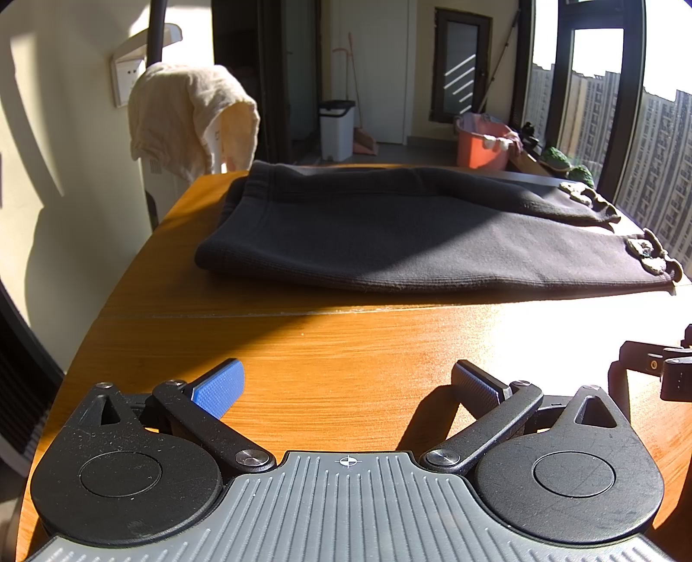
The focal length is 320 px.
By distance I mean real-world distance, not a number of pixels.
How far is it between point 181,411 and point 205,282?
157 mm

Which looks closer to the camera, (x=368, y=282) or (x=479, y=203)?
(x=368, y=282)

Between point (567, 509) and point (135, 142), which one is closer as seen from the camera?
point (567, 509)

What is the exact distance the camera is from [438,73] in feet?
6.62

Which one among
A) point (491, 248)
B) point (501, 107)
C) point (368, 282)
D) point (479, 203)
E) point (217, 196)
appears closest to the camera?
point (368, 282)

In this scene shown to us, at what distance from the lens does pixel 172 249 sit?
0.835ft

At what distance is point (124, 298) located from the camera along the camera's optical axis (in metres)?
0.20

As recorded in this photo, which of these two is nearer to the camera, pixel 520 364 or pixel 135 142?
pixel 520 364

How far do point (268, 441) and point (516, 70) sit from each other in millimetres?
2786

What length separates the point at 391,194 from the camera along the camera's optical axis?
0.29 meters

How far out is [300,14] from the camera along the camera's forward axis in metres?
1.64

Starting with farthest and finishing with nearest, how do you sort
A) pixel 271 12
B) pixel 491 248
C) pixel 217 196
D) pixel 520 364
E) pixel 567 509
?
pixel 271 12 → pixel 217 196 → pixel 491 248 → pixel 520 364 → pixel 567 509

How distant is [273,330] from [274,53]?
5.487 feet

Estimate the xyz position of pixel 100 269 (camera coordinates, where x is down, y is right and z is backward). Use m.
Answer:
(-0.031, -0.477, -0.493)

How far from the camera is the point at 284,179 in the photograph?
0.29 meters

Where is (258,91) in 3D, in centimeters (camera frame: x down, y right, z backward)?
(-101.7, -46.0, -142.7)

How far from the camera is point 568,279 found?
0.687ft

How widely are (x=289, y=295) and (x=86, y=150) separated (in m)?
0.54

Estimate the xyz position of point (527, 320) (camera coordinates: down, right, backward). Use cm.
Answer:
(2.2, 11.8, -18.9)

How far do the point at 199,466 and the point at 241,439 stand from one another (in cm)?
1.5

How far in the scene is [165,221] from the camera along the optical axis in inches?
11.67

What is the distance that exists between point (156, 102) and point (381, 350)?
435mm

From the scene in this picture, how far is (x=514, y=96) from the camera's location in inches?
77.48
